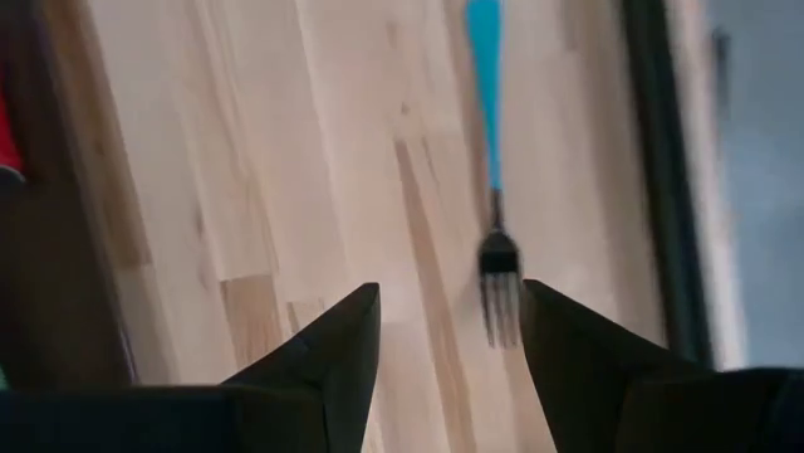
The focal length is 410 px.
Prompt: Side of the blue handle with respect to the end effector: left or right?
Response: right

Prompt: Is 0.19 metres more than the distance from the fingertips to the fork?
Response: yes

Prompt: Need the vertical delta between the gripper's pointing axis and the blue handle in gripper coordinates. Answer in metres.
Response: up: 0.086

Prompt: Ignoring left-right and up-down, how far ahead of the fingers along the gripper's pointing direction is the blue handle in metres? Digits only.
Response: 0.172

